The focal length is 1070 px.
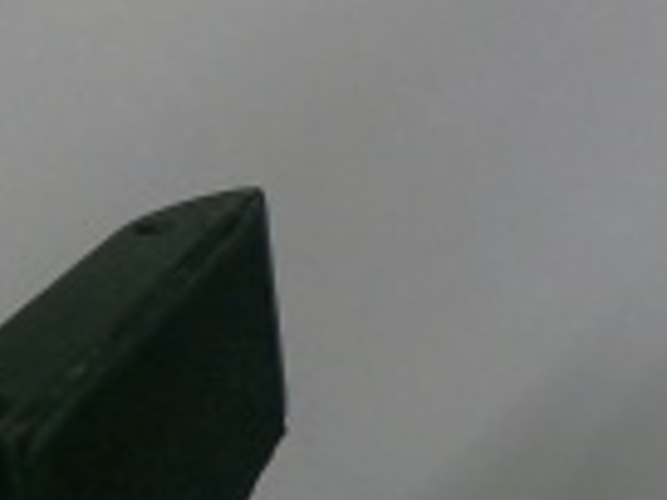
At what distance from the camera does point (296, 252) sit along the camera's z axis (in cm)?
16.5

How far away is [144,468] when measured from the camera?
0.080 m

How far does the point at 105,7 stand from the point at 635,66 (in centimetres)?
9.2

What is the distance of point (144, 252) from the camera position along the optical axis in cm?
8.9

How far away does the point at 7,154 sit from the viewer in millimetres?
186

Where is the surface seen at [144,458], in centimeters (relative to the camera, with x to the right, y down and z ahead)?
(-1.2, 1.4, 8.0)

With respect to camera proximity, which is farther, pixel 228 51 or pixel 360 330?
pixel 228 51

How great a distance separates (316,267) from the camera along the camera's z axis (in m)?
0.163

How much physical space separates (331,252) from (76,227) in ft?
0.131

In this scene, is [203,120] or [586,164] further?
[203,120]

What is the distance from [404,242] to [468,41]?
0.124ft

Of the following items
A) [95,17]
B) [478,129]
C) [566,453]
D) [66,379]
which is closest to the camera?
[66,379]

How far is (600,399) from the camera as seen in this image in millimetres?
143

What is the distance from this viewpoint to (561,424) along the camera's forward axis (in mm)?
143

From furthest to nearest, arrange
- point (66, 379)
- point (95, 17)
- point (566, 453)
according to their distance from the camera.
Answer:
point (95, 17), point (566, 453), point (66, 379)

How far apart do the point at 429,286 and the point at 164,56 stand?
64 millimetres

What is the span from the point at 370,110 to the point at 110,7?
0.052 metres

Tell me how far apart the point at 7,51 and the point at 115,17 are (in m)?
0.018

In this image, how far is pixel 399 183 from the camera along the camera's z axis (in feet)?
0.546

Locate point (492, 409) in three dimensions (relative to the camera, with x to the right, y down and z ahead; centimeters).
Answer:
(2.2, 2.2, 14.6)

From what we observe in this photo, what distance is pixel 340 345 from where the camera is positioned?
15.6 centimetres

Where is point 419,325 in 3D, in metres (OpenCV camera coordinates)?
(0.013, 0.011, 0.155)

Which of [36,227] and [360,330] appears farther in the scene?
[36,227]
